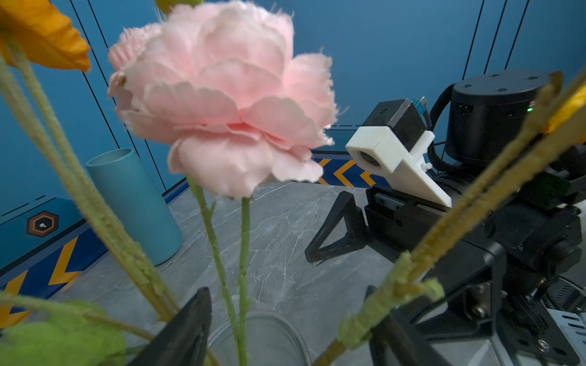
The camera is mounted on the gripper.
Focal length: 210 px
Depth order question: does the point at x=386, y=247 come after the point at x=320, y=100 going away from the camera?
yes

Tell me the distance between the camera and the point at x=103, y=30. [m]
0.456

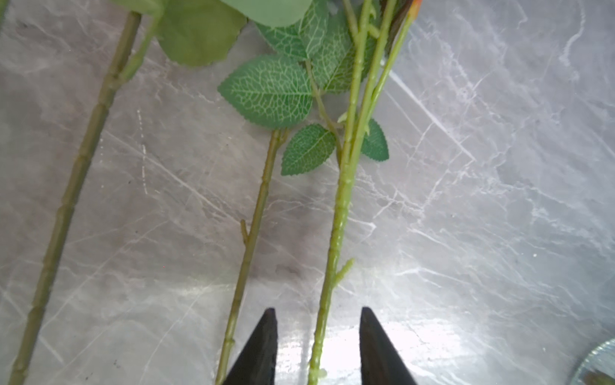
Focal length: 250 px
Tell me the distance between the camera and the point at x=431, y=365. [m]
0.144

